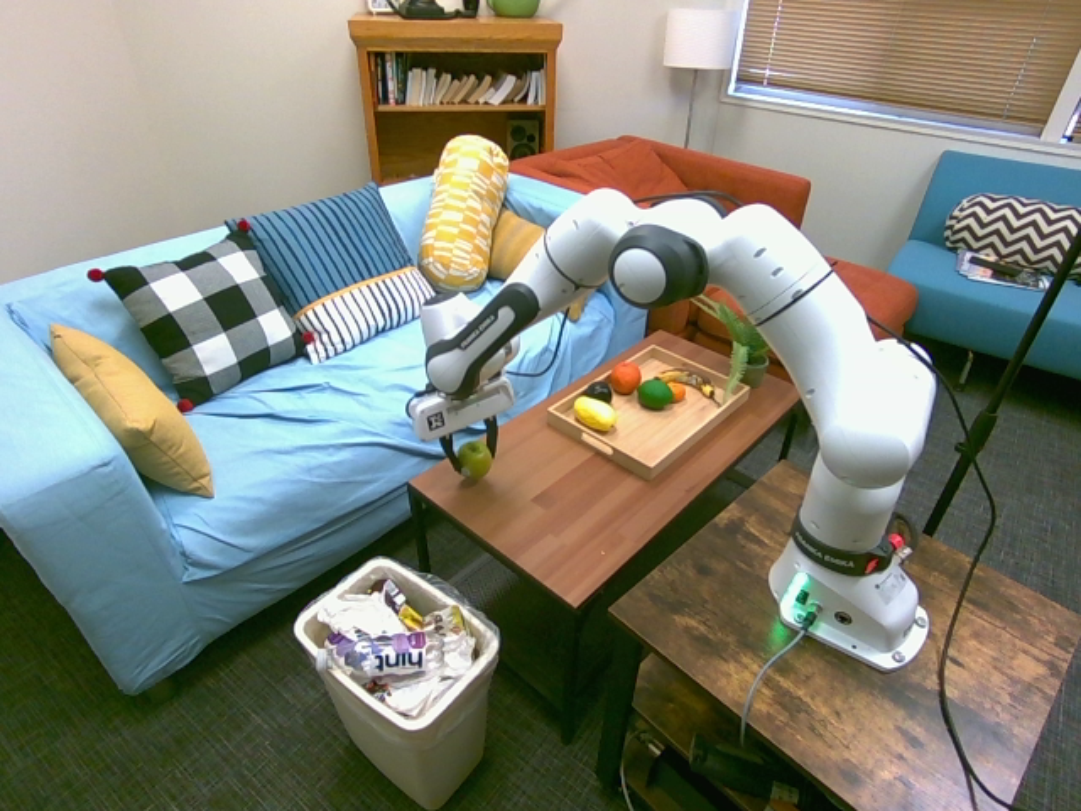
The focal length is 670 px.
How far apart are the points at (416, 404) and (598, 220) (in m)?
0.506
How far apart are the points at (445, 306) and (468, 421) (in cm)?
23.8
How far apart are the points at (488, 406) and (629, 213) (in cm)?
51.4
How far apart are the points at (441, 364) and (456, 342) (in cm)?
4.7
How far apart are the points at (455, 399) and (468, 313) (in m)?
0.175
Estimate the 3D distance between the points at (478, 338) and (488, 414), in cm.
29.7
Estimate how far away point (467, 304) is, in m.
1.142
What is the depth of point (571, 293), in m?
0.959
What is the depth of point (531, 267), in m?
0.956
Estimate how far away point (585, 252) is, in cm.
90.7
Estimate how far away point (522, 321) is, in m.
0.969
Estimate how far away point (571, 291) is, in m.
0.956
